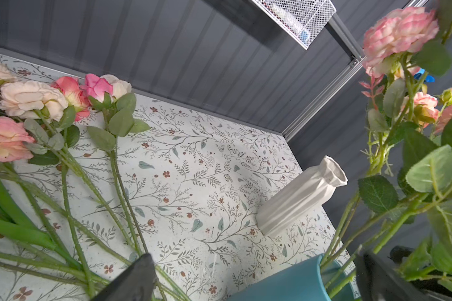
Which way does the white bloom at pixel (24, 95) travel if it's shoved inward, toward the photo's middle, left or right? right
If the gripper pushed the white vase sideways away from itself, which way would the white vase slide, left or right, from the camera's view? right
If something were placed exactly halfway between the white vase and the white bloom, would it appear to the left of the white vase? yes
